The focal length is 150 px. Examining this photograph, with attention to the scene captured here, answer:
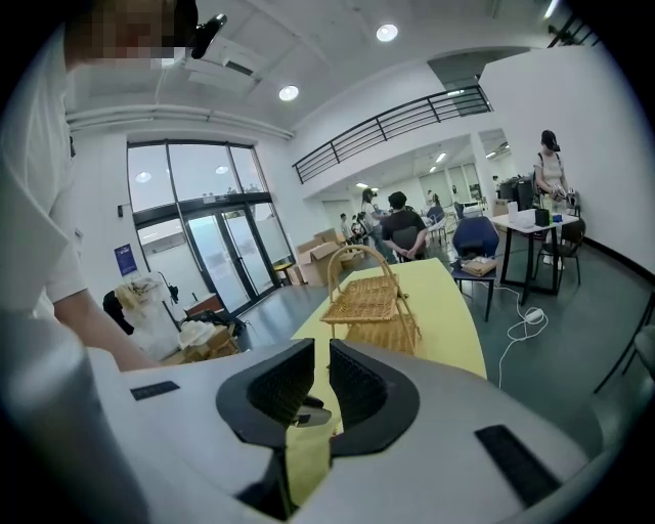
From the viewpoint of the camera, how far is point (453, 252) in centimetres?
241.3

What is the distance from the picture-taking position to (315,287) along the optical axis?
331.1 centimetres

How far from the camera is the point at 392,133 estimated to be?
3.201 meters

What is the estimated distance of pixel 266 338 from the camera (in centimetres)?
206.3

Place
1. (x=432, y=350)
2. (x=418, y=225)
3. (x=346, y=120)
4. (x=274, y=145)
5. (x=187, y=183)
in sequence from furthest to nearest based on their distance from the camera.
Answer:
(x=274, y=145) → (x=346, y=120) → (x=187, y=183) → (x=418, y=225) → (x=432, y=350)

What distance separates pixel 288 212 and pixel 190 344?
3856 millimetres

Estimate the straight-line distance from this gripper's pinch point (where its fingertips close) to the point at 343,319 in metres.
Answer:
0.204

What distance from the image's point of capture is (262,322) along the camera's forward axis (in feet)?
8.311

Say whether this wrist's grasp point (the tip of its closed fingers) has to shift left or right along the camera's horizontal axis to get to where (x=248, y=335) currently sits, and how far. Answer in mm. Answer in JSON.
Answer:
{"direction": "left", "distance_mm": 1245}

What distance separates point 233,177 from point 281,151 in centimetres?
190.5

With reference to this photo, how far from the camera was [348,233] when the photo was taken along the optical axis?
5906mm

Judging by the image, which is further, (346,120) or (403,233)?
(346,120)

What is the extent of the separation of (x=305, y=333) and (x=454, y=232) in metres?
1.596

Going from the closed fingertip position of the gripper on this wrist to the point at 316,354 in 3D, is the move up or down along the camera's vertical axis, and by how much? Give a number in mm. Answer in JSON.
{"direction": "down", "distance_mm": 273}

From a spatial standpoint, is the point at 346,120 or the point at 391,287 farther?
the point at 346,120

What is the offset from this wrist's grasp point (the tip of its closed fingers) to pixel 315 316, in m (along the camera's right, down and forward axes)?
(-0.037, 0.215, 0.657)

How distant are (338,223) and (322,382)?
6299 millimetres

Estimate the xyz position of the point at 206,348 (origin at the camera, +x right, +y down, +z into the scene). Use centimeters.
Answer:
(-128.3, 91.9, 132.3)

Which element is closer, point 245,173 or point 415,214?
point 415,214

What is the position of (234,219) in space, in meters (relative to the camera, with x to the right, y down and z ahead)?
(-2.134, -1.059, 3.336)

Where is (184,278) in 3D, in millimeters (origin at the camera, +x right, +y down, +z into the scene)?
(-2642, 283, 2351)

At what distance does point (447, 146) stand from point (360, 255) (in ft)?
12.806

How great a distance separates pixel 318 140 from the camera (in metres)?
3.998

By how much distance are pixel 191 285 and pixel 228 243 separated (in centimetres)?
120.5

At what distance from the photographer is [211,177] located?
2.895 m

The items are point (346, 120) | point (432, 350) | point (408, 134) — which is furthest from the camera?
point (346, 120)

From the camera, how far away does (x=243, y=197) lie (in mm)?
3442
